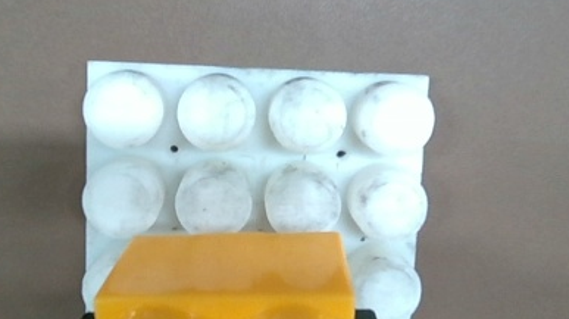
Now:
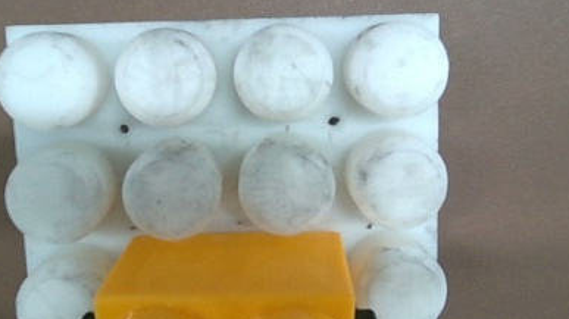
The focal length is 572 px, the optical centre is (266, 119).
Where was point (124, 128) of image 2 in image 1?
[173, 148]
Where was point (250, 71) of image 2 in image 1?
[283, 113]
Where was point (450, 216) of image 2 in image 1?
[426, 235]
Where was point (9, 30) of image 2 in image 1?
[90, 64]
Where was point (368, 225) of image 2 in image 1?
[362, 238]
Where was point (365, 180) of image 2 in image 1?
[365, 202]
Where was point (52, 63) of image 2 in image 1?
[130, 97]
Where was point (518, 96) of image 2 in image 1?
[483, 143]
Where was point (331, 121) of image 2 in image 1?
[338, 154]
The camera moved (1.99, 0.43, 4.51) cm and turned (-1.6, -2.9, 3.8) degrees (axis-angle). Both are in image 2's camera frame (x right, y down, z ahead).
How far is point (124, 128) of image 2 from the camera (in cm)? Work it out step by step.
Match in image 1: (173, 148)
Lens distortion: small
Corrected for the turn = (173, 148) rotated by (1.6, 2.9, -3.8) degrees = (204, 137)
Disparity in x = 204 - 124 = 80 px
Pixels from centre = 204 - 266 = -62 px
Depth = (focal length × move right - pixels from centre × move ahead) / disparity = (572 × 1.99 - (-62) × 4.51) / 80 = (1138.28 - (-279.62)) / 80 = 1417.9 / 80 = 17.7 cm
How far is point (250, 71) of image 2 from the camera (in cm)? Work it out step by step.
Match in image 1: (283, 113)
Lens distortion: small
Corrected for the turn = (283, 113) rotated by (1.6, 2.9, -3.8) degrees = (311, 95)
Disparity in x = 311 - 250 = 61 px
Pixels from centre = 311 - 266 = 45 px
Depth = (focal length × move right - pixels from centre × move ahead) / disparity = (572 × 1.99 - 45 × 4.51) / 61 = (1138.28 - 202.95) / 61 = 935.33 / 61 = 15.3 cm
